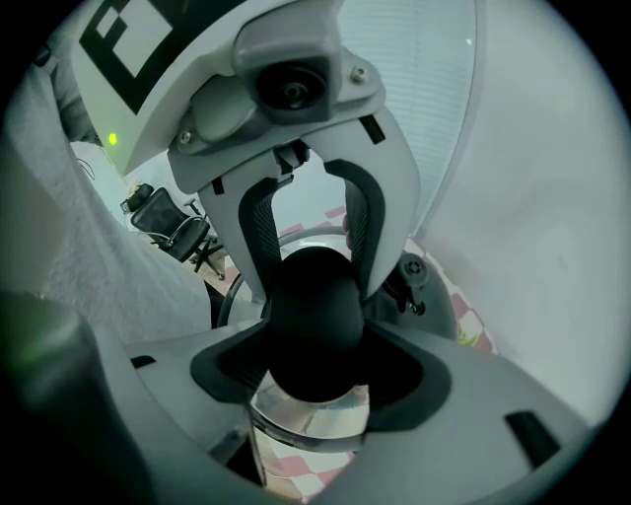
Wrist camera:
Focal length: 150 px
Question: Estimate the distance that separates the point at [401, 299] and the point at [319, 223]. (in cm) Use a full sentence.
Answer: The segment joining the point at [401, 299] and the point at [319, 223] has a length of 42.1 centimetres.

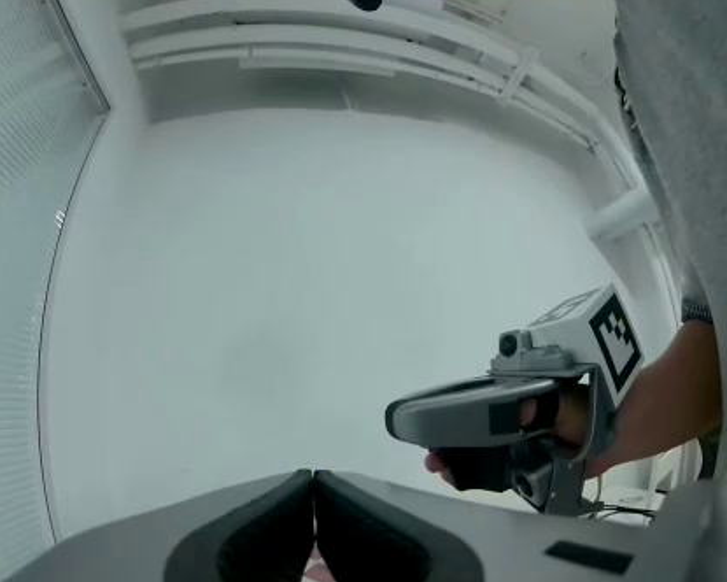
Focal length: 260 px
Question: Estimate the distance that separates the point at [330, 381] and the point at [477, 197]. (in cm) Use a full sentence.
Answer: The segment joining the point at [330, 381] and the point at [477, 197] has a length of 113.9 centimetres.

